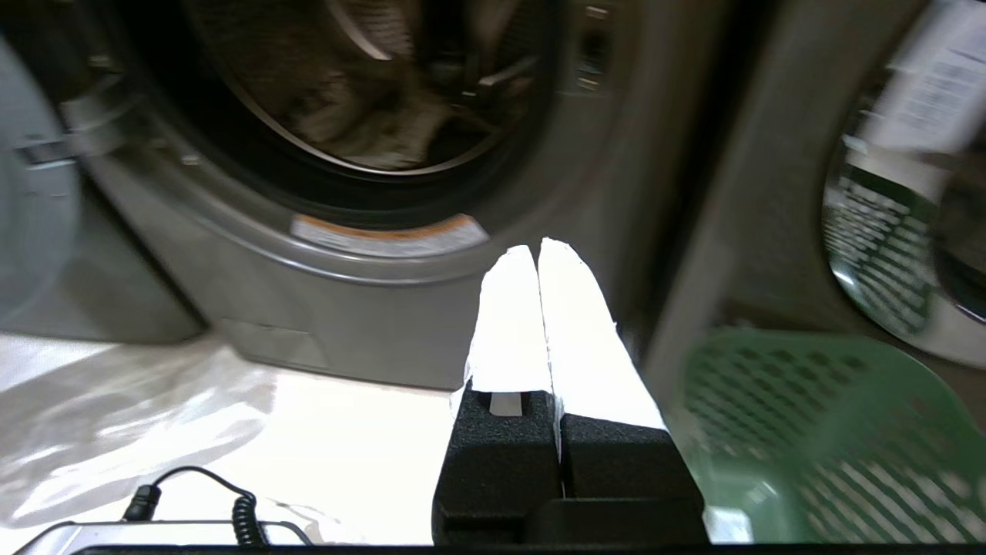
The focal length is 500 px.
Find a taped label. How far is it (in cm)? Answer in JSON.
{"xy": [457, 233], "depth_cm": 59.9}
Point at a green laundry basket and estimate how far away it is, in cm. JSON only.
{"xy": [830, 442], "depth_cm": 63.8}
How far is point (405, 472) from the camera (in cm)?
76.1
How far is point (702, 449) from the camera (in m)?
0.732
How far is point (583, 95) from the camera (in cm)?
46.0
